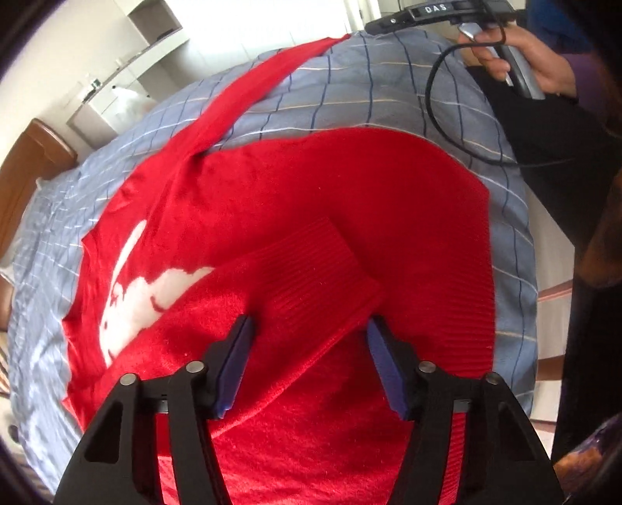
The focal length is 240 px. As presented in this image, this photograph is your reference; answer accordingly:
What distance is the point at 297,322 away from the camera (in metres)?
0.115

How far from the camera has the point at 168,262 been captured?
0.174m

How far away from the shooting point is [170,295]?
157 mm

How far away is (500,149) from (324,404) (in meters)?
0.281

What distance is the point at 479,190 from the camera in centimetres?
14.3

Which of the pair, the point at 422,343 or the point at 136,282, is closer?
the point at 422,343

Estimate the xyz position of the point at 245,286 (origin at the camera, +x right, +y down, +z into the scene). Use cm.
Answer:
(-3.4, 1.6, 12.5)

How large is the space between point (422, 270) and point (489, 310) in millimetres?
55

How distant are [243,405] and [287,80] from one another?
1.123 ft

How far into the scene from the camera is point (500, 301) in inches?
4.99

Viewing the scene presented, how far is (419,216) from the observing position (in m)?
0.131

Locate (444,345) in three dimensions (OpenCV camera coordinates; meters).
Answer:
(0.071, 0.045, 0.104)

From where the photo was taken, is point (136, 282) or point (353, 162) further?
point (136, 282)

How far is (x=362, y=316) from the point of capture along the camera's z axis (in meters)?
0.109

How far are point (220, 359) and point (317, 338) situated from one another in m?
0.046

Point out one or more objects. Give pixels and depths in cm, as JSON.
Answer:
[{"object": "red sweater", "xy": [311, 202], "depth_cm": 15.0}]

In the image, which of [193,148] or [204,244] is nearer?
[204,244]

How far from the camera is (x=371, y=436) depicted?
0.089m
